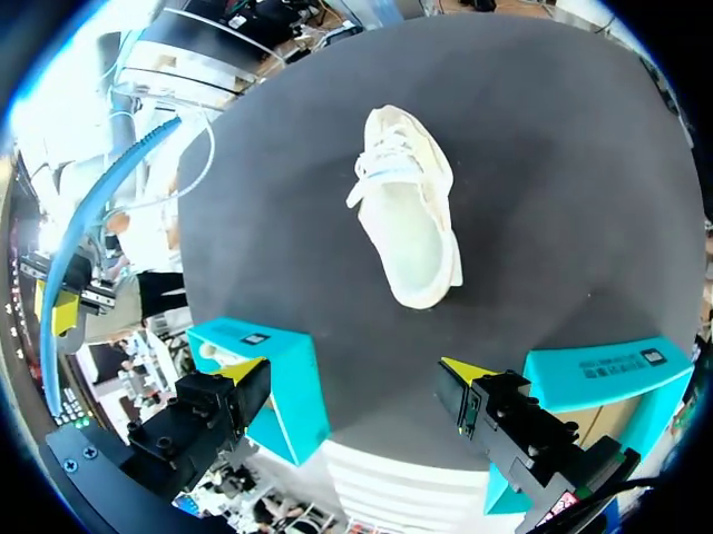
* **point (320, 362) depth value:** 475mm.
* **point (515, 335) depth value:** 289mm.
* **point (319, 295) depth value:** 446mm.
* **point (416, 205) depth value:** 265mm.
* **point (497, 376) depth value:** 75mm.
